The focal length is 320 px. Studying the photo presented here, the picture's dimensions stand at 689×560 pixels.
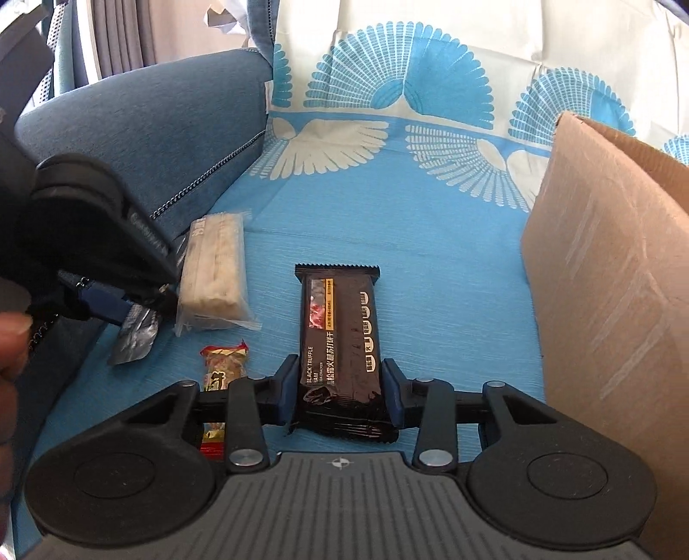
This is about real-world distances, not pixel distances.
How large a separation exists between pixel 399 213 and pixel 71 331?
0.293 meters

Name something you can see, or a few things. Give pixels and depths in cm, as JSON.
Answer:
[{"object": "small red-and-gold candy", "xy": [224, 365], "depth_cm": 16.0}, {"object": "pale puffed-rice bar", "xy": [215, 266], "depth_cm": 19.9}, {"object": "open cardboard box", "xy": [603, 279], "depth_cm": 11.5}, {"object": "black truffle cracker bar", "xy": [340, 314], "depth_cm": 15.6}, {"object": "patterned blue cloth", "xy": [430, 224], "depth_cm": 28.1}]

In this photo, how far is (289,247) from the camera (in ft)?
0.839

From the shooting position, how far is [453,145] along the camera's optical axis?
39.0 centimetres

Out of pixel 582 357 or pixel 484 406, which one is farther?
pixel 582 357

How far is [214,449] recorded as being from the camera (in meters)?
0.117

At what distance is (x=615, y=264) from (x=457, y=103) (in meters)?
0.373

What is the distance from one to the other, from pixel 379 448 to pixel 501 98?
0.466 meters

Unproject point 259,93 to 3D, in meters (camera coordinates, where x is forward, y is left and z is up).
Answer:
(0.371, 0.112, 0.266)

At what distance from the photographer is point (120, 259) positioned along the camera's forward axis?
107 mm

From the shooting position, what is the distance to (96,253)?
0.315ft

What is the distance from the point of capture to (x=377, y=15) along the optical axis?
342 millimetres

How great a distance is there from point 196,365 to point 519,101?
1.642ft

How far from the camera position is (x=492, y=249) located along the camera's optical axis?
0.839 feet

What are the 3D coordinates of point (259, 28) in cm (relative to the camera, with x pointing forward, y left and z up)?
(37.6, 13.2, 41.7)

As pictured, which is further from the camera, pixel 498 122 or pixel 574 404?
pixel 498 122

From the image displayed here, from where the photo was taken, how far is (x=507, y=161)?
1.230 ft

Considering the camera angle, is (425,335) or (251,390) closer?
(251,390)
